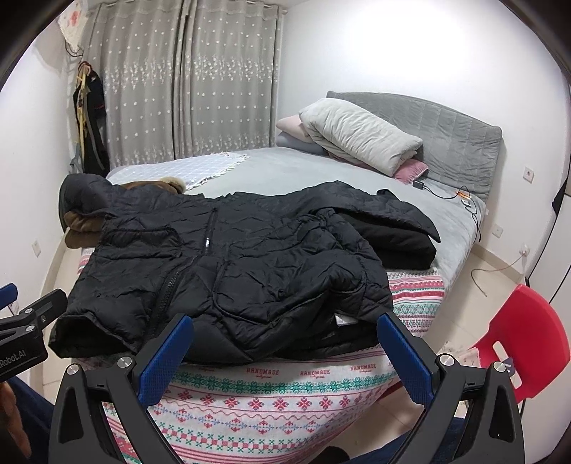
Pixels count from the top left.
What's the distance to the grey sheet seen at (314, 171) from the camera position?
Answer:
around 117.1 cm
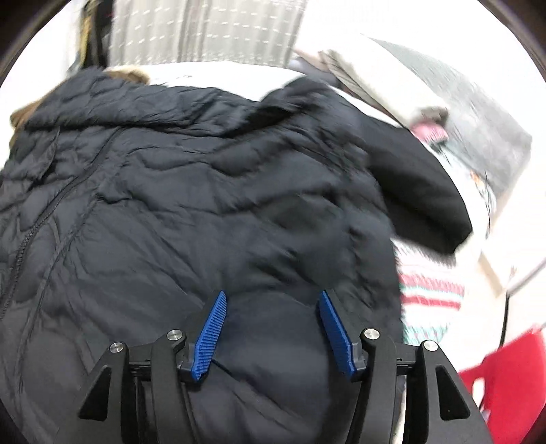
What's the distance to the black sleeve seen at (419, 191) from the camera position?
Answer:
around 21.8 cm
